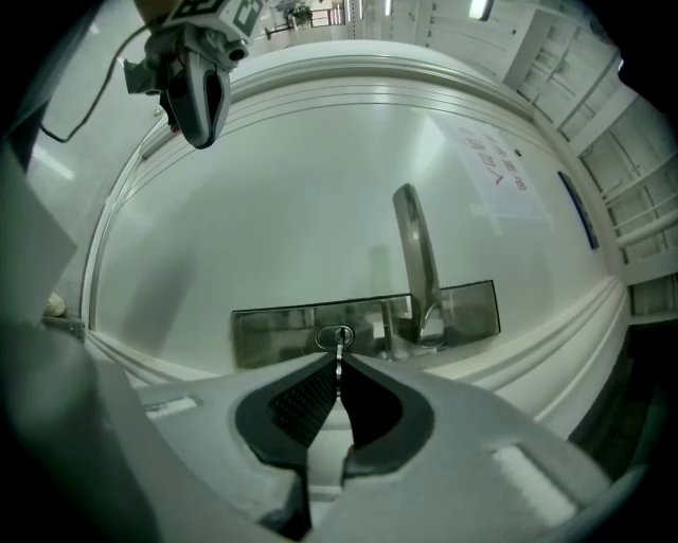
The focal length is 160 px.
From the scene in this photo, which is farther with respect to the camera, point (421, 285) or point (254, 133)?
point (254, 133)

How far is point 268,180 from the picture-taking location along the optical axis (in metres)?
0.219

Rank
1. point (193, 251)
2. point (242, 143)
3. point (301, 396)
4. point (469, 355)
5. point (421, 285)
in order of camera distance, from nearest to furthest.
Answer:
point (301, 396), point (421, 285), point (469, 355), point (193, 251), point (242, 143)

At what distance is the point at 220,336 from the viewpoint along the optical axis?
16.2cm

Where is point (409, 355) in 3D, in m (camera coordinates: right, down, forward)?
(0.069, 0.086, 0.142)

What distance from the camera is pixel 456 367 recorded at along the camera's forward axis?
13.1cm

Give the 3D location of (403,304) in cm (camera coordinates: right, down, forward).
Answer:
(6.4, 3.6, 15.6)

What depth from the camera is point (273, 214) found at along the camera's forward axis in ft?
0.660

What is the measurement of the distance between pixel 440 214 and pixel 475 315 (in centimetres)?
13.3

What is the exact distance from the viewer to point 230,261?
0.617 ft

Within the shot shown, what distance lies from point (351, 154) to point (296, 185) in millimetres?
102

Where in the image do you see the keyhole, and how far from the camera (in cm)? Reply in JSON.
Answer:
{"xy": [337, 337], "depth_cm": 15.0}

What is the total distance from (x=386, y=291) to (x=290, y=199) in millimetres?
172

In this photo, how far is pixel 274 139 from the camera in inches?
9.82

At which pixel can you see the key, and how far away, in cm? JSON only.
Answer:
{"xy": [340, 358], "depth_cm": 9.7}

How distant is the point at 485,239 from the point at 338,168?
0.234 meters

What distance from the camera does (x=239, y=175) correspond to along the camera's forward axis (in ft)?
0.754

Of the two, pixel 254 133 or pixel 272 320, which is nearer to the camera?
pixel 272 320

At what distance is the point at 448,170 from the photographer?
0.676 feet
